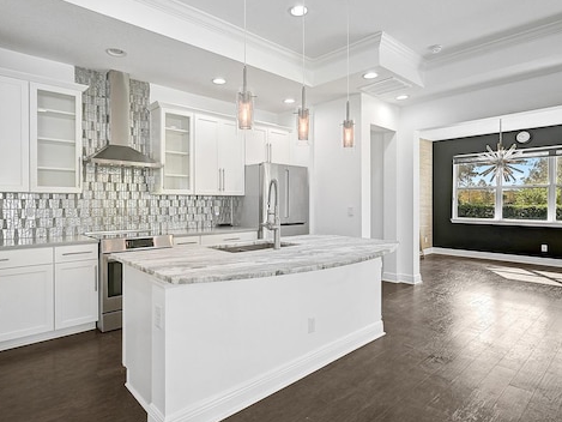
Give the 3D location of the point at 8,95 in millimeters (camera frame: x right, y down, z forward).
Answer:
(-2538, -1079, 3141)

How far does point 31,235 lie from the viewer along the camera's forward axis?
354 cm

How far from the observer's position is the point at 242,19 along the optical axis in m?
3.47

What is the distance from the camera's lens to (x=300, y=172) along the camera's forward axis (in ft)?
17.8

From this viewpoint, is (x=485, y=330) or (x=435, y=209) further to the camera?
(x=435, y=209)

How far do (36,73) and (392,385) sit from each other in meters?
4.38

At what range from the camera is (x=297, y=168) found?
538 centimetres

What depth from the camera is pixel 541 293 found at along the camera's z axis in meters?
5.29

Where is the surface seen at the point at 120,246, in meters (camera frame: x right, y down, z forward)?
(-1.61, 0.35, 3.47)

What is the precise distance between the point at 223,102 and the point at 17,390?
167 inches

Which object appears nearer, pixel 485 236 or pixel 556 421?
pixel 556 421

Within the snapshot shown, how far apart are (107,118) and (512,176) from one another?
26.7ft

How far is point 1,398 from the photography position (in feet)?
7.42

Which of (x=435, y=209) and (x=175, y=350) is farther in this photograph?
(x=435, y=209)

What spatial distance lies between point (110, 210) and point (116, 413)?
2549 mm

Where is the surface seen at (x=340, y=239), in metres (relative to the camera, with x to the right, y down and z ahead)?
(0.56, 0.26, 3.43)

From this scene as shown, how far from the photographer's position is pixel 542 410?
2.33 meters

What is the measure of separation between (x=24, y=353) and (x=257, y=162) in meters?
3.57

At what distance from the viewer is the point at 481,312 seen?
4351mm

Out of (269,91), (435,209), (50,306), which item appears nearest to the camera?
(50,306)

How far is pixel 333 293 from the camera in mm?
2936

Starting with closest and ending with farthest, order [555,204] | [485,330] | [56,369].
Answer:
[56,369] → [485,330] → [555,204]

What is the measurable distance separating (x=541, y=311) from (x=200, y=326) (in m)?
4.29
